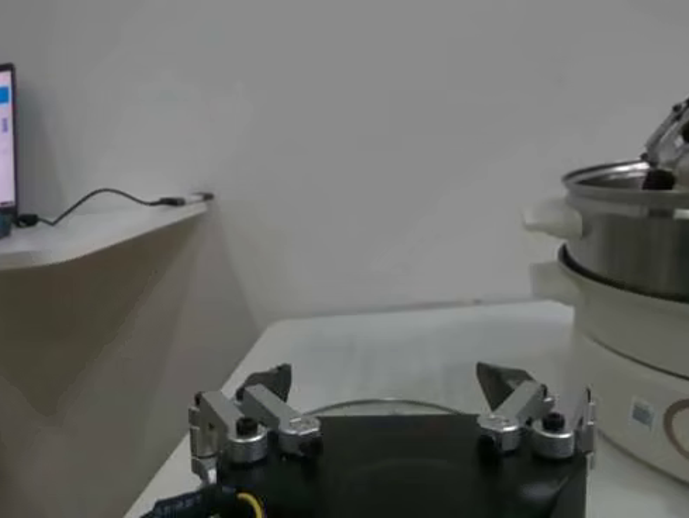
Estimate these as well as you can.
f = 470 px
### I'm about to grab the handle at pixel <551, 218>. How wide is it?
about 45 mm

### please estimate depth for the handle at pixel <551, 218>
about 388 mm

